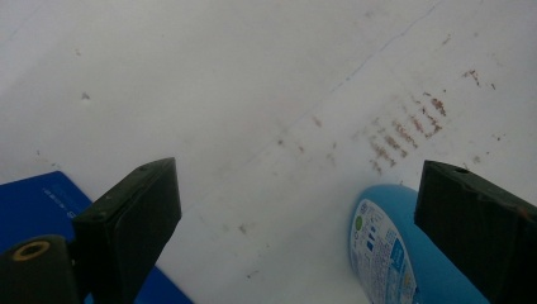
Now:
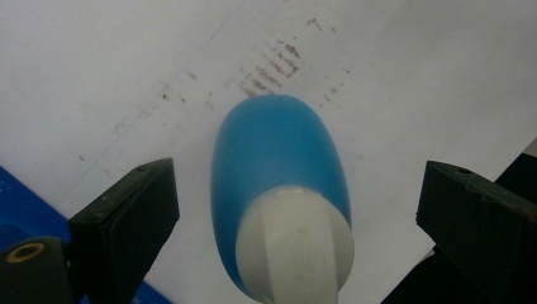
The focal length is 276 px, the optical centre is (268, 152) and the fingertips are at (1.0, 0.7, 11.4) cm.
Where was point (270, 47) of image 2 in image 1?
[413, 99]
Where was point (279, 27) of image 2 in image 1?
[429, 75]
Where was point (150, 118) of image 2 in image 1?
[259, 165]
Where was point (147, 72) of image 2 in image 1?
[265, 112]
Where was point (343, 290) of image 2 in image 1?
out of view
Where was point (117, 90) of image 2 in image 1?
[226, 128]
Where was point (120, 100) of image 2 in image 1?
[229, 140]
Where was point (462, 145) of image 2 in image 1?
out of view
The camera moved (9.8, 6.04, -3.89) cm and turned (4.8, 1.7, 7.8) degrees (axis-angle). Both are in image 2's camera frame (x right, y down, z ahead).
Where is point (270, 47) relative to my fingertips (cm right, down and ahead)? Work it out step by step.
Match in image 1: (413, 99)
Lens distortion: small
Without the rotation = (413, 99) rotated by (-4.8, -1.7, -7.8) degrees = (394, 105)
Shift in x = 394 - 270 = 124 px
Pixels from centre = 394 - 268 = 126 px
Depth = (focal length · move right - pixels from centre · move ahead) / shift = (276 · 9.8 - 126 · (-3.89)) / 124 = (2704.8 - (-490.14)) / 124 = 3194.94 / 124 = 25.8 cm
Right of the camera = (x - centre x) · depth / focal length = (270 - 268) · 25.8 / 276 = 0.2 cm
Down from the camera = (y - centre y) · depth / focal length = (47 - 152) · 25.8 / 276 = -9.8 cm
From the fingertips = (right, down, depth) - fingertips = (0.2, -9.8, 25.8) - (1.0, 0.7, 11.4) = (-0.8, -10.5, 14.4) cm
Between the fingers? no
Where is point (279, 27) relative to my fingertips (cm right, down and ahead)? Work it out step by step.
Match in image 1: (429, 75)
Lens distortion: small
Without the rotation = (429, 75) rotated by (-4.8, -1.7, -7.8) degrees = (405, 81)
Shift in x = 405 - 279 = 126 px
Pixels from centre = 405 - 268 = 137 px
Depth = (focal length · move right - pixels from centre · move ahead) / shift = (276 · 9.8 - 137 · (-3.89)) / 126 = (2704.8 - (-532.93)) / 126 = 3237.73 / 126 = 25.7 cm
Right of the camera = (x - centre x) · depth / focal length = (279 - 268) · 25.7 / 276 = 1.0 cm
Down from the camera = (y - centre y) · depth / focal length = (27 - 152) · 25.7 / 276 = -11.6 cm
From the fingertips = (right, down, depth) - fingertips = (1.0, -11.6, 25.7) - (1.0, 0.7, 11.4) = (0.0, -12.3, 14.3) cm
Between the fingers? no
